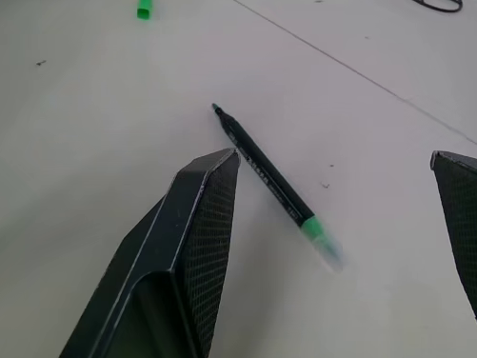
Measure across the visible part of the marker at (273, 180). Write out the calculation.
Real size ≈ 12.9 cm
Edges: (213, 104), (341, 264)
Size in pixels = √((341 - 213)² + (264 - 104)²) = 205 px
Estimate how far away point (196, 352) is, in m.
0.067
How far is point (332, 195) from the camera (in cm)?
23.1
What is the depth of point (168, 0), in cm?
31.4
